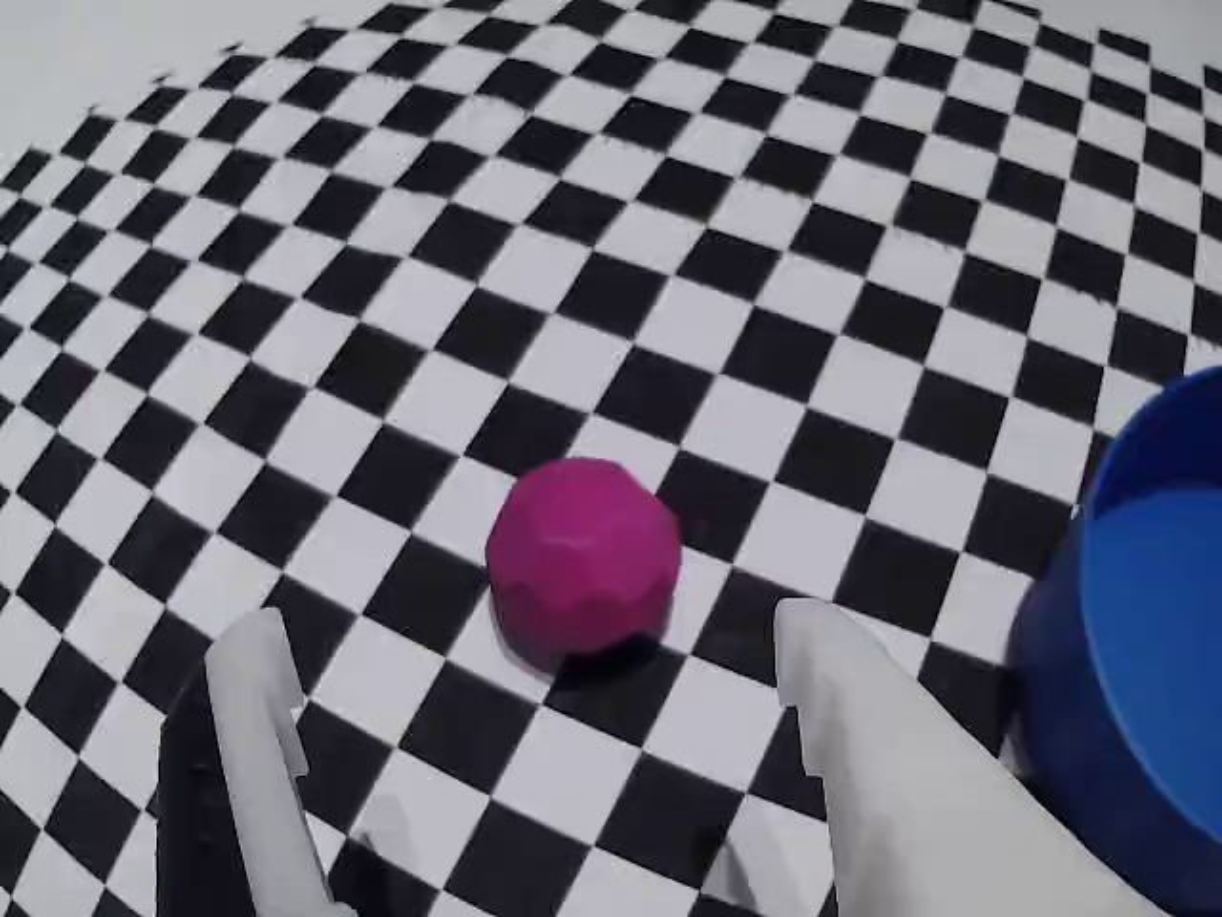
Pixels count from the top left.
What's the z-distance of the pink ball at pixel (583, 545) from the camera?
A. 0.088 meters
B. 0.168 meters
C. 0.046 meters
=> B
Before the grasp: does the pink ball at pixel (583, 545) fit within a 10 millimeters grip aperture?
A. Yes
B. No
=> B
